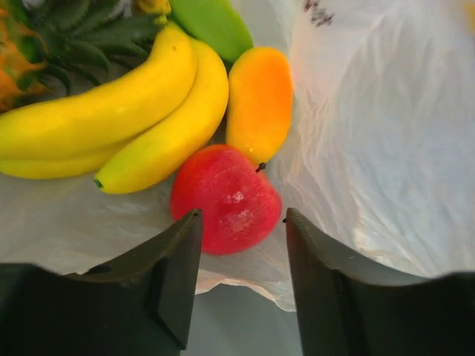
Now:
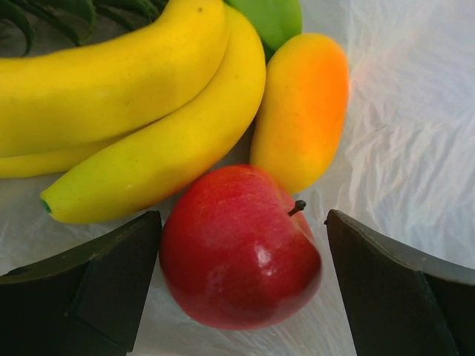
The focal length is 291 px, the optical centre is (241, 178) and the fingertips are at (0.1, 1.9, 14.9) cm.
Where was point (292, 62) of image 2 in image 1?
[245, 70]
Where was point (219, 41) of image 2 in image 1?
[190, 67]
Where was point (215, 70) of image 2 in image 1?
[191, 84]
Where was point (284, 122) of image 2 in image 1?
[246, 112]
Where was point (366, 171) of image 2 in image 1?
[310, 138]
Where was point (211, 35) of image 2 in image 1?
[184, 63]
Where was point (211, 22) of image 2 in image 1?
[183, 55]
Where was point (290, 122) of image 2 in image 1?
[251, 113]
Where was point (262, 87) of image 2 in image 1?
[227, 91]
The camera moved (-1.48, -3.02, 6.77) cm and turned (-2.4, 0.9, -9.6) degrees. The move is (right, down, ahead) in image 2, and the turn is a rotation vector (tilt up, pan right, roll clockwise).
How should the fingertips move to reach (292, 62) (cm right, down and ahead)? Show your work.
In image 1: (245, 70)
Lens distortion: small
Without the rotation = (245, 70) rotated by (2.4, -0.9, 9.6) degrees = (260, 58)
Shift in x = 260 - 292 = -32 px
Pixels from centre = 260 - 241 = 19 px
Depth = (focal length * move right - pixels from centre * move ahead) / shift = (291 * (-1.48) - 19 * 6.77) / (-32) = (-430.68 - 128.63) / (-32) = -559.31 / (-32) = 17.5 cm
Right of the camera = (x - centre x) * depth / focal length = (292 - 241) * 17.5 / 291 = 3.1 cm
Down from the camera = (y - centre y) * depth / focal length = (62 - 178) * 17.5 / 291 = -7.0 cm
Offset = (right, down, depth) - fingertips = (3.1, -7.0, 17.5) - (0.1, 1.9, 14.9) = (3.0, -8.9, 2.6) cm
Between the fingers? no
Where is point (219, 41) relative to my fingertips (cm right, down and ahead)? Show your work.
In image 1: (190, 67)
Lens distortion: small
Without the rotation = (190, 67) rotated by (2.4, -0.9, 9.6) degrees = (205, 45)
Shift in x = 205 - 219 = -14 px
Pixels from centre = 205 - 241 = -36 px
Depth = (focal length * move right - pixels from centre * move ahead) / shift = (291 * (-1.48) - (-36) * 6.77) / (-14) = (-430.68 - (-243.72)) / (-14) = -186.96 / (-14) = 13.4 cm
Right of the camera = (x - centre x) * depth / focal length = (219 - 241) * 13.4 / 291 = -1.0 cm
Down from the camera = (y - centre y) * depth / focal length = (41 - 178) * 13.4 / 291 = -6.3 cm
Offset = (right, down, depth) - fingertips = (-1.0, -6.3, 13.4) - (0.1, 1.9, 14.9) = (-1.1, -8.2, -1.5) cm
Between the fingers? no
